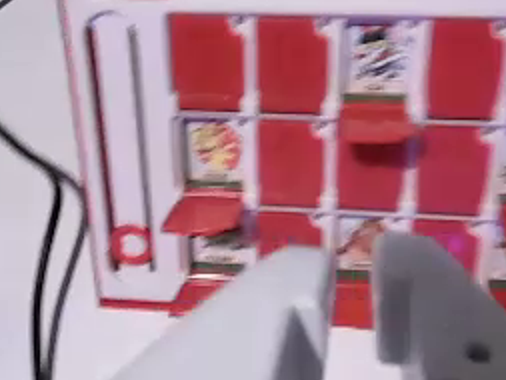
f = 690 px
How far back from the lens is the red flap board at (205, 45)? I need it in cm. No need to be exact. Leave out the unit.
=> 26
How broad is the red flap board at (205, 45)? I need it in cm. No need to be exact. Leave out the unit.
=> 3
